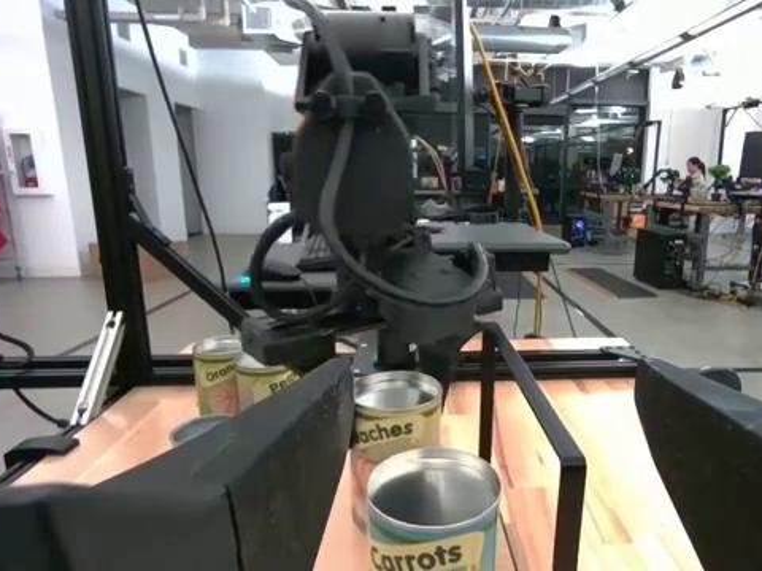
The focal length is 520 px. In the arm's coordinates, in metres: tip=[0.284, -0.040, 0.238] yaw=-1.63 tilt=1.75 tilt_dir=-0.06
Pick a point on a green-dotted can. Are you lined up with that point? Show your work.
Green-dotted can: at (399, 395)
Where the gripper would land, going straight down: below the picture
Gap right in the picture ≈ -0.044 m
Gap up in the picture ≈ 0.232 m
Picture right, in the arm's axes = (cos(yaw), sin(yaw)) = (cos(-1.63), sin(-1.63)) = (-0.059, -0.998)
Picture up, in the arm's axes = (-sin(yaw), cos(yaw)) = (0.998, -0.059)
Move = gap right · picture right + gap up · picture up = -0.044 · (-0.059, -0.998) + 0.232 · (0.998, -0.059) = (0.234, 0.030) m
Target = tip + move = (0.284, -0.040) + (0.234, 0.030) = (0.518, -0.010) m
Distance to move = √(0.234² + 0.030²) = 0.236 m
Lined up (within 0.02 m)? 0.236 ≥ 0.02, so no
